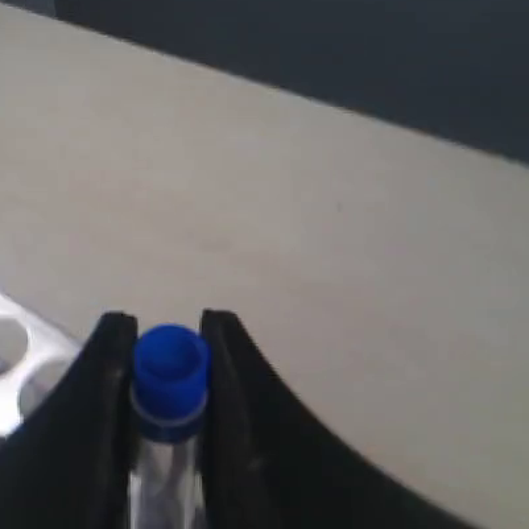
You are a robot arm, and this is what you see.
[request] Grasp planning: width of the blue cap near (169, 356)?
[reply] Edge to edge, the blue cap near (169, 356) spans 1.1 cm.
